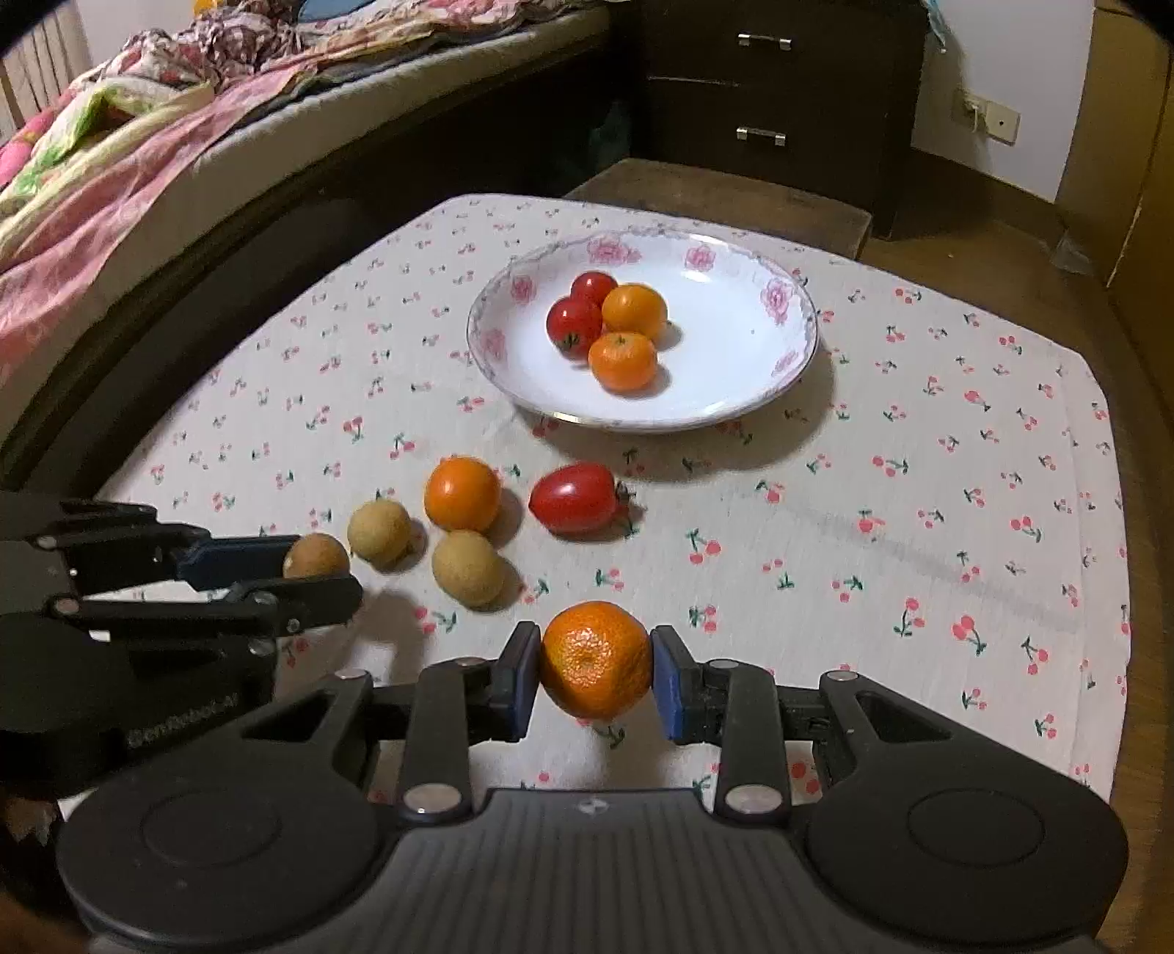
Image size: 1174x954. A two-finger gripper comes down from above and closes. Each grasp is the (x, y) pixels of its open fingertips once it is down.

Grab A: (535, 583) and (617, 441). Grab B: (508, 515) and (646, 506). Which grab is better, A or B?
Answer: B

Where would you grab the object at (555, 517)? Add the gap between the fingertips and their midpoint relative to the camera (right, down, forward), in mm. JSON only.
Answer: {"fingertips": [[505, 476], [663, 542]], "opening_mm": 81, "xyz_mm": [-5, -2, 238]}

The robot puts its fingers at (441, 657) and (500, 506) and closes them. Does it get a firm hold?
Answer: Yes

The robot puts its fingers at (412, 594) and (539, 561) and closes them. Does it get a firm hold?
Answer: Yes

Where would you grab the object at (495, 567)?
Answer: [[423, 609], [523, 549]]

